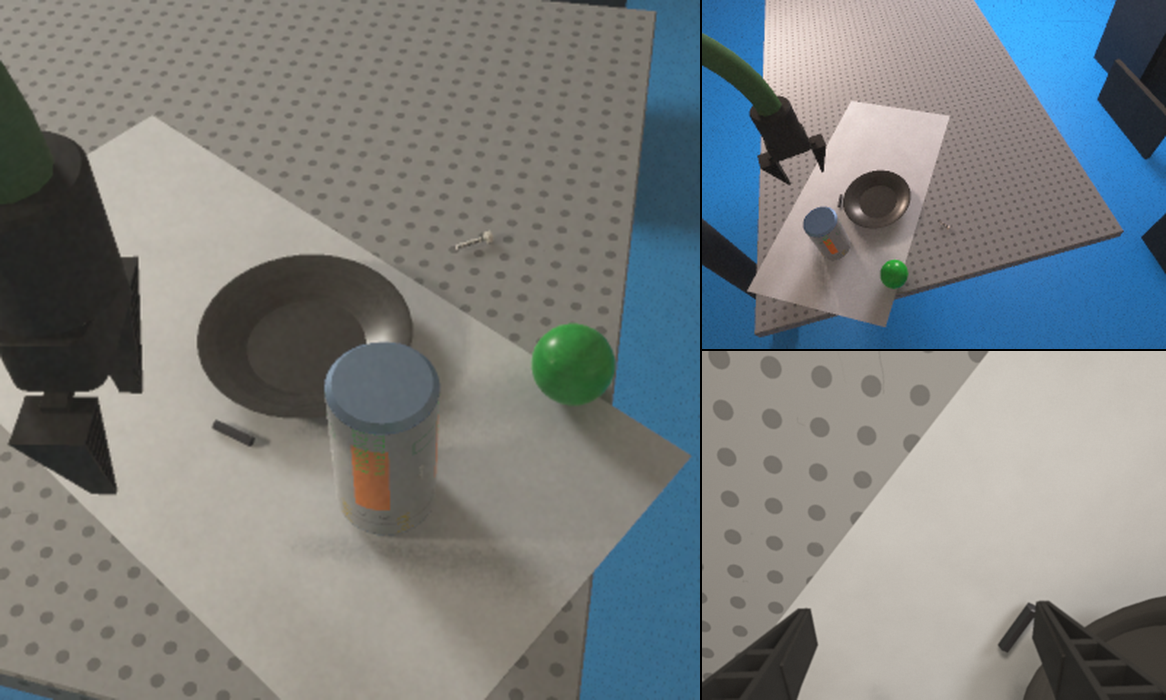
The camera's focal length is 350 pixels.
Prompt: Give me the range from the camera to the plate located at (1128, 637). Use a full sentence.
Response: Relative to the camera, the plate located at (1128, 637) sits at a depth of 19.6 centimeters.

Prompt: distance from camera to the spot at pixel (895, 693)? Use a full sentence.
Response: The camera sees the spot at pixel (895, 693) at a depth of 22.1 centimeters.

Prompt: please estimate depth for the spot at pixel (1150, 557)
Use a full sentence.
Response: Seen from the camera, the spot at pixel (1150, 557) lies at a depth of 17.8 centimeters.

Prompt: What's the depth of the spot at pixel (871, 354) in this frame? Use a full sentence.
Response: Looking through the camera, the spot at pixel (871, 354) is about 14.0 centimeters away.

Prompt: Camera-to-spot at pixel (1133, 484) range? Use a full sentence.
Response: The distance from the camera to the spot at pixel (1133, 484) is 16.2 centimeters.

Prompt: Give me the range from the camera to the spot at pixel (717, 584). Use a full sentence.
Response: Relative to the camera, the spot at pixel (717, 584) sits at a depth of 18.7 centimeters.

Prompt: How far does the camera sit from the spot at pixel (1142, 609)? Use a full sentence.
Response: The z-distance from the camera to the spot at pixel (1142, 609) is 17.0 centimeters.

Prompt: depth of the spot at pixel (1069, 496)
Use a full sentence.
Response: Along the camera's viewing axis, the spot at pixel (1069, 496) is 16.5 centimeters out.

